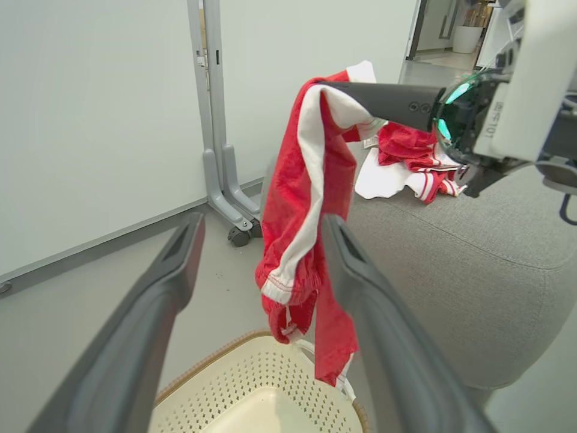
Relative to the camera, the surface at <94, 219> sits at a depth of 70.0 cm.
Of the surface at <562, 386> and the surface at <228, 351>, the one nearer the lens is the surface at <228, 351>.
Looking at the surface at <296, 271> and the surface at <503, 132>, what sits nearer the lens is the surface at <503, 132>.
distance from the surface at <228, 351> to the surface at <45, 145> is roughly 56.3 cm
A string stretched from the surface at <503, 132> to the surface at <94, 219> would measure 81.7 cm.
